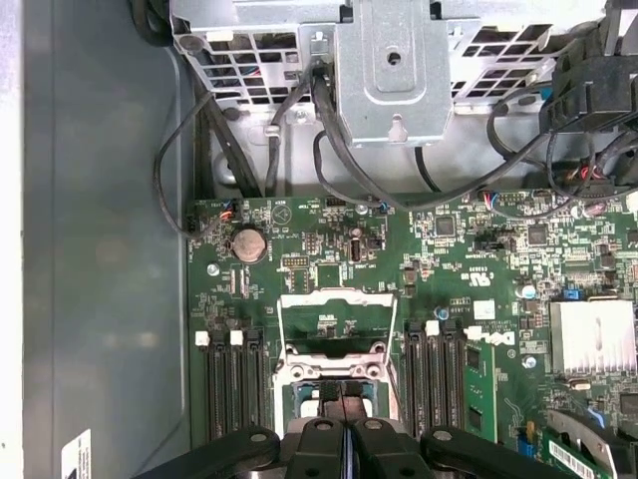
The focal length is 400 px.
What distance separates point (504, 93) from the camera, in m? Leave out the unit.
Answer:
0.253
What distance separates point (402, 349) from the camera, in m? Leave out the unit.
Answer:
0.244
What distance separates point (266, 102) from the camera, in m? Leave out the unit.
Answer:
0.255
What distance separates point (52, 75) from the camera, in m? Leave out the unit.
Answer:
0.130
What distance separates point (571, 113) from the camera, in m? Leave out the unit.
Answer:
0.181
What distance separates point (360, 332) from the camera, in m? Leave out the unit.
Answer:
0.246
